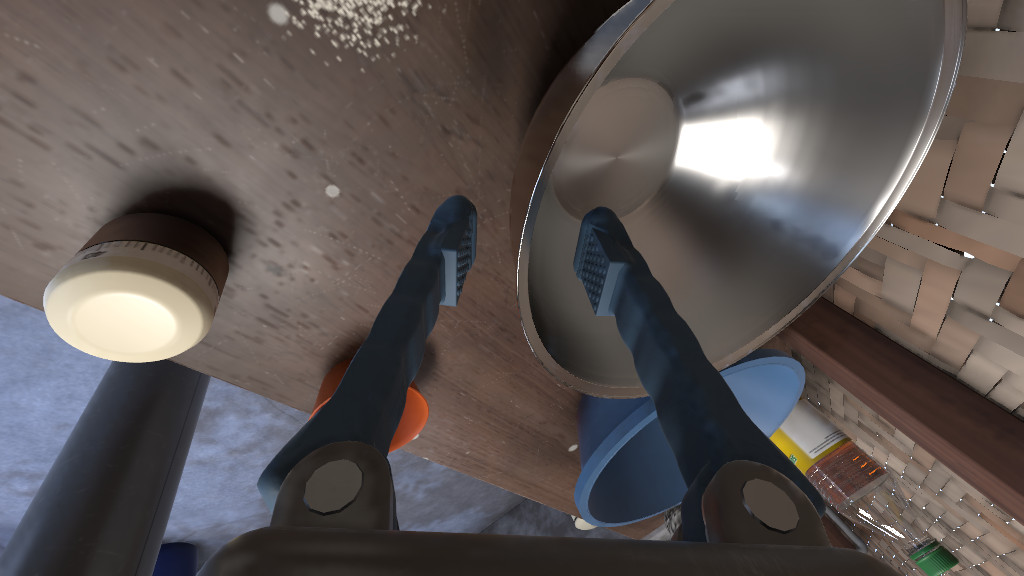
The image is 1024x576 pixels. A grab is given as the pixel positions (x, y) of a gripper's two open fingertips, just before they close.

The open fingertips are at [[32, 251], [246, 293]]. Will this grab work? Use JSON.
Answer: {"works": true}

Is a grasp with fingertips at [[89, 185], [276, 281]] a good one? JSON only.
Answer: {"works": false, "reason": "slips"}

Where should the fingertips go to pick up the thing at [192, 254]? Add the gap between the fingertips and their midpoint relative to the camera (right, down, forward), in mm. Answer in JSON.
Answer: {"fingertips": [[38, 249], [237, 313]], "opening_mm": 84, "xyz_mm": [-191, -1, 209]}

